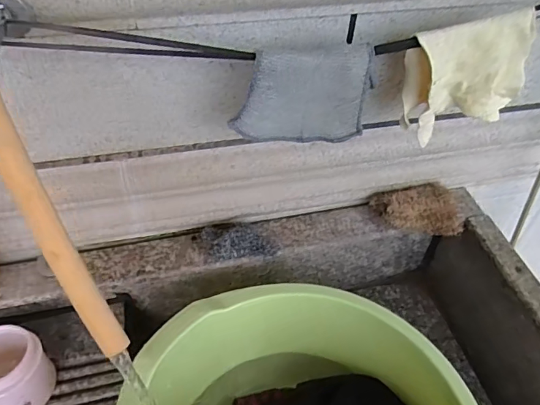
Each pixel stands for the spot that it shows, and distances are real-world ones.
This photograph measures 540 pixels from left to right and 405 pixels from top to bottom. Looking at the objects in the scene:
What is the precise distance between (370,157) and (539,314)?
0.285 metres

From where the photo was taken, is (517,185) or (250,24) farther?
(517,185)

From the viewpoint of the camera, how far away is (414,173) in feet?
2.237

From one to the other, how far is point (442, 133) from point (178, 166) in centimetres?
35.2

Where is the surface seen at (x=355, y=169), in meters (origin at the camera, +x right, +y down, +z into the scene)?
(0.116, -0.045, 0.636)

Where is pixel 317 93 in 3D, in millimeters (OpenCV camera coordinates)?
(47, -107, 458)

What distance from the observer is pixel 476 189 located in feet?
2.519

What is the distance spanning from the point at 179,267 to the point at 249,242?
0.100 meters

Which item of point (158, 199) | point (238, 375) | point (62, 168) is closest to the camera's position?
point (62, 168)

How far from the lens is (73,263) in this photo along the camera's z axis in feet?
1.204

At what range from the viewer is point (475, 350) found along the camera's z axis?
76.9cm

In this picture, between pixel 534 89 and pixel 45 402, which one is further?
pixel 534 89

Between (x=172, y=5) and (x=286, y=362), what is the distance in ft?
1.668

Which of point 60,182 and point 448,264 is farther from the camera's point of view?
point 448,264

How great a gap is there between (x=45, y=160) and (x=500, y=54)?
1.637 ft

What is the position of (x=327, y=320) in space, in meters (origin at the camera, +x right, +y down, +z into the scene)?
(0.079, 0.161, 0.634)

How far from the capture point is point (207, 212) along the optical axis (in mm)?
635

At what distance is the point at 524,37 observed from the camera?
46.6 centimetres

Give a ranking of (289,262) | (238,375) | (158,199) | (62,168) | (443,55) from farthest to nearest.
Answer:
(289,262)
(238,375)
(158,199)
(62,168)
(443,55)

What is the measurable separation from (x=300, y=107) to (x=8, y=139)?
0.857ft

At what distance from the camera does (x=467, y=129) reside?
2.063ft

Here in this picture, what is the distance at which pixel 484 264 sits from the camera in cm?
67.9

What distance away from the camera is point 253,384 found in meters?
0.680
